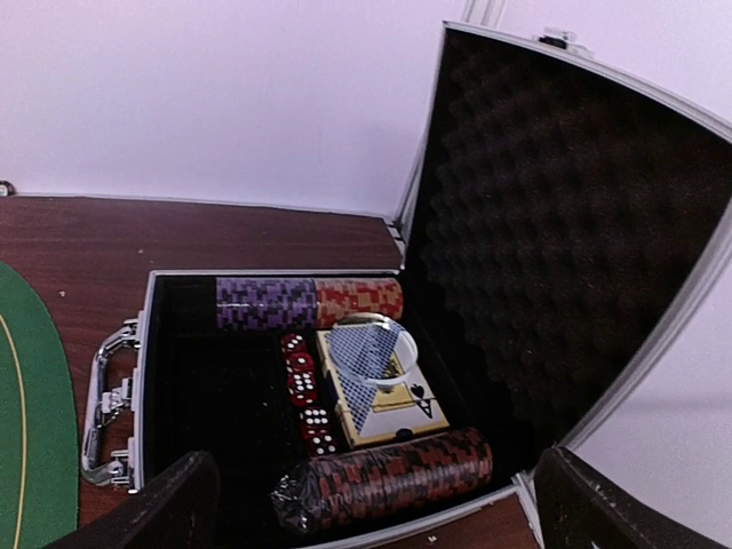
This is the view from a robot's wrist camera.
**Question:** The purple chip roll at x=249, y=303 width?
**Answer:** approx. 3.5 centimetres

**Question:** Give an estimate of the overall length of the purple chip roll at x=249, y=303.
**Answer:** approx. 6.8 centimetres

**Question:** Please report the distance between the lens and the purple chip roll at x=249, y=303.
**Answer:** approx. 24.9 centimetres

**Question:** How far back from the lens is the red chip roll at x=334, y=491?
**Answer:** approx. 16.2 centimetres

